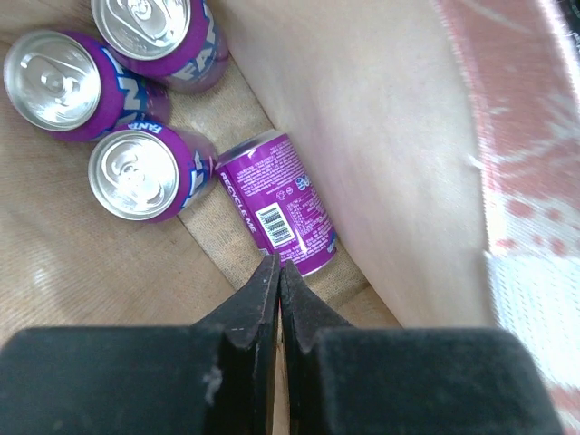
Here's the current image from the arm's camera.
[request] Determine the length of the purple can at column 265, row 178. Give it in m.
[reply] 0.111
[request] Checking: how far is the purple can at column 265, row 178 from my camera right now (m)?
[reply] 0.260
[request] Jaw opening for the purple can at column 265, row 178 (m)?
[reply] 0.060
